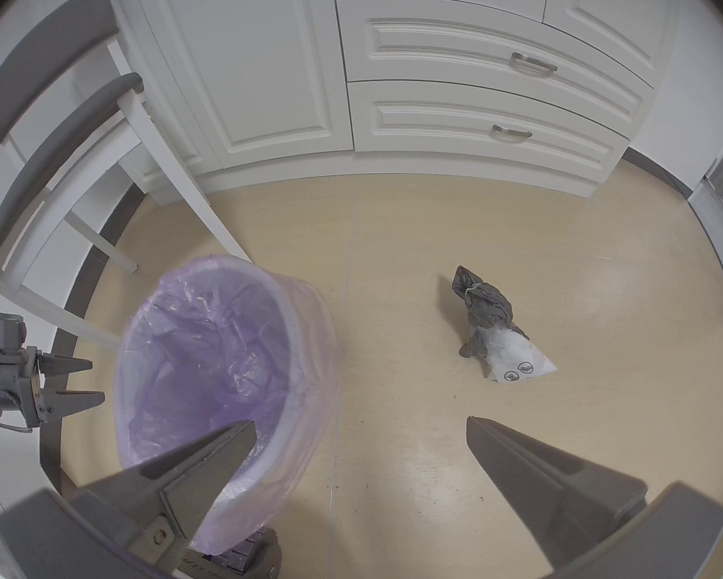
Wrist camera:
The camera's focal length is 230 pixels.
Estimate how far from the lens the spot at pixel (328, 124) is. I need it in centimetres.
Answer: 50.0
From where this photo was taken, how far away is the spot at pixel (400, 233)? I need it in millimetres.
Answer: 526
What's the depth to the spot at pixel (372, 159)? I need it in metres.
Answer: 0.598
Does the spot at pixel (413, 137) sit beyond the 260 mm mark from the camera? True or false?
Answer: True.
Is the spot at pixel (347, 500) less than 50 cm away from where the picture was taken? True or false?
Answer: True.
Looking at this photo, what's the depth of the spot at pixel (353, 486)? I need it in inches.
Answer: 11.5
